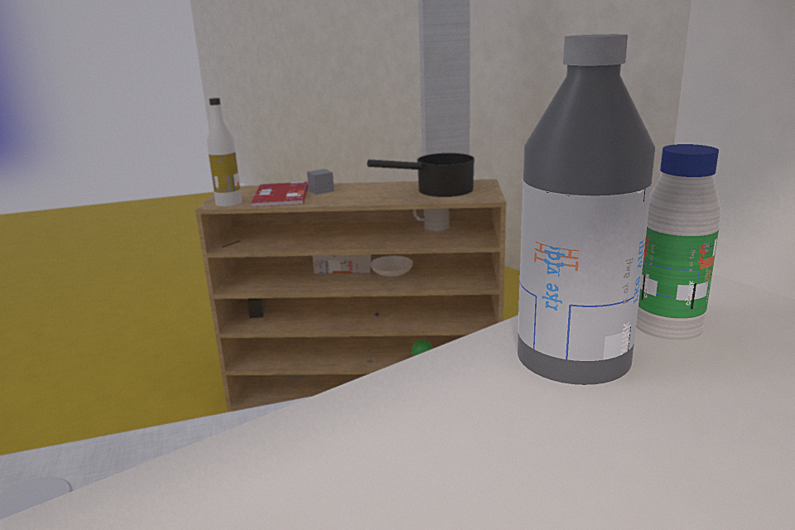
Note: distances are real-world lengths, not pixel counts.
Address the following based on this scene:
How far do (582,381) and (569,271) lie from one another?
0.07m

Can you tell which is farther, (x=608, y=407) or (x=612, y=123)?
(x=608, y=407)

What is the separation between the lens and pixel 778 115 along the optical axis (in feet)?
1.38

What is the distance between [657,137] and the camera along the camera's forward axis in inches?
94.93

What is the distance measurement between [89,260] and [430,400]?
11.691 feet

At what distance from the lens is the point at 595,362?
1.137 ft

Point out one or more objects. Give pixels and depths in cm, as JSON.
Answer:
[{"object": "bottle", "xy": [585, 221], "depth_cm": 31.8}]

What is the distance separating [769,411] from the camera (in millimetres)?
322

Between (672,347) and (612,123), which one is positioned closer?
(612,123)

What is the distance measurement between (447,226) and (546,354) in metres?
1.66

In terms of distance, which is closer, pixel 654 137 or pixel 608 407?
pixel 608 407

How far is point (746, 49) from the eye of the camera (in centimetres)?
42.8

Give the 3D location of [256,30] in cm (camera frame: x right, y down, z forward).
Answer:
(-93.4, -155.4, 423.5)

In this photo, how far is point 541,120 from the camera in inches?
13.09

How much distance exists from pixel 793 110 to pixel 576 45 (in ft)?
0.65

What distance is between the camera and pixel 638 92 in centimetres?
241.8

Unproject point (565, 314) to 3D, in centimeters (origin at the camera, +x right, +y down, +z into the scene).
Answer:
(8.9, 2.6, 33.9)

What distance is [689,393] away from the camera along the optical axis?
340 mm
